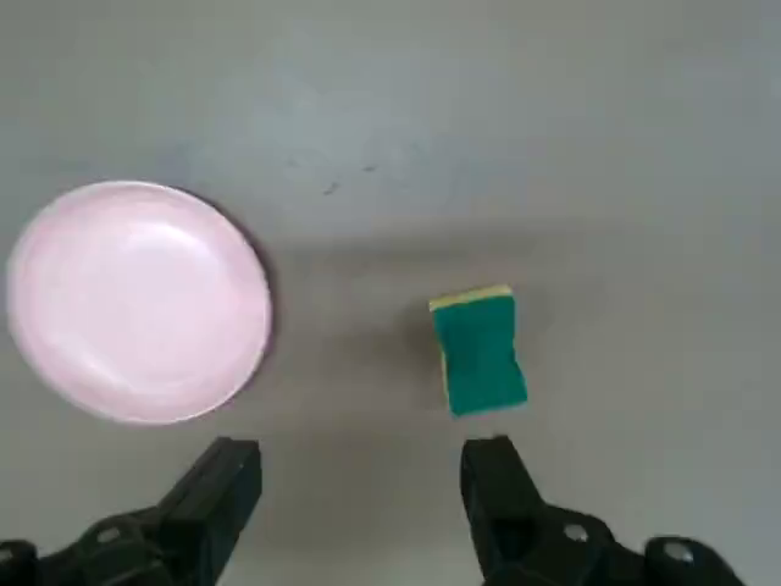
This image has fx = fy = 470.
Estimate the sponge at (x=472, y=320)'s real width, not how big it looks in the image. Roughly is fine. 61 millimetres
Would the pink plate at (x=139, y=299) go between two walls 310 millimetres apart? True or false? True
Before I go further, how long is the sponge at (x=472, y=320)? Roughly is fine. 105 millimetres
